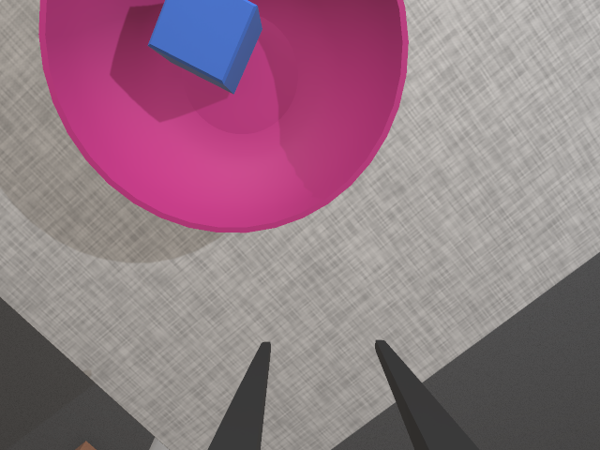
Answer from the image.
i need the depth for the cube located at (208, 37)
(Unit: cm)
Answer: 18.9
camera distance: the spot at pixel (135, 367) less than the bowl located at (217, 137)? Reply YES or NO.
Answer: NO.
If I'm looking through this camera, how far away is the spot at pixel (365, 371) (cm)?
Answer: 28.6
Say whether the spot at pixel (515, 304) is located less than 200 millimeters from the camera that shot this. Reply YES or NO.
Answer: NO.
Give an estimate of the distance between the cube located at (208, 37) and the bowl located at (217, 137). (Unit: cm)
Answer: 6.5
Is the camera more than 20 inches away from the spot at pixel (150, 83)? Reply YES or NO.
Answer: NO.
